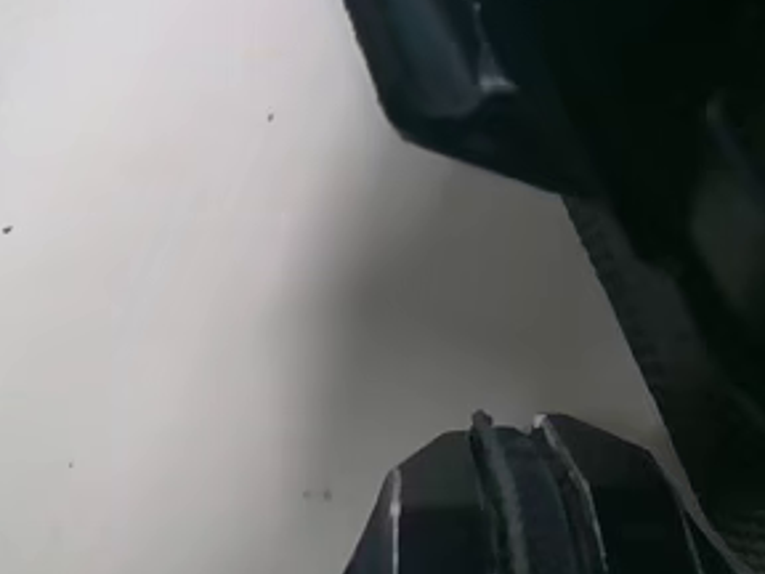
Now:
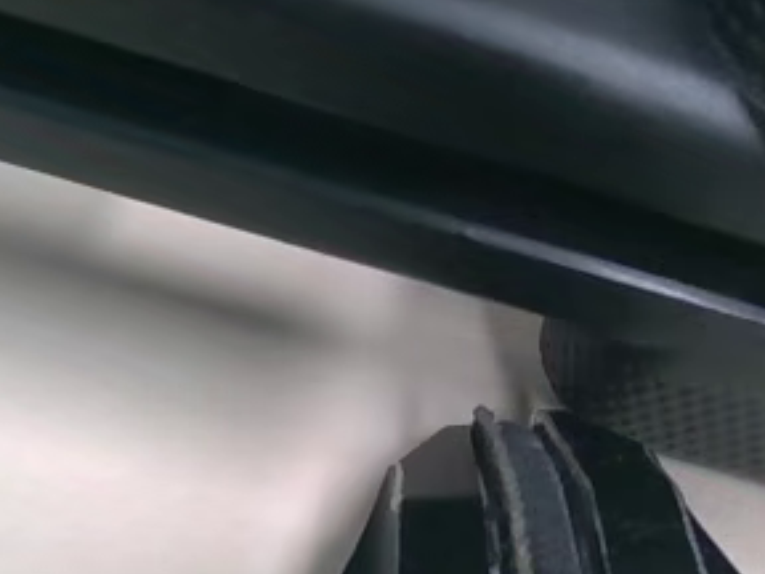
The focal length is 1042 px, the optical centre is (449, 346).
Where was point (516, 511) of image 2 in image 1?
on the gripper
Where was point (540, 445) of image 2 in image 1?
on the gripper
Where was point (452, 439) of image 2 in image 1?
on the gripper
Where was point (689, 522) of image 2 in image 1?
on the gripper
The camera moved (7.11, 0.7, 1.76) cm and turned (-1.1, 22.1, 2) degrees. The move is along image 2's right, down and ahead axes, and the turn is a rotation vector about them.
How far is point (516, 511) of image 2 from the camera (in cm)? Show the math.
Match in image 1: it moves with the camera, so can't triangulate
Estimated depth ~ 6.8 cm
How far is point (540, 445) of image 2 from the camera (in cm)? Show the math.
Match in image 1: it moves with the camera, so can't triangulate
Estimated depth ~ 7.4 cm
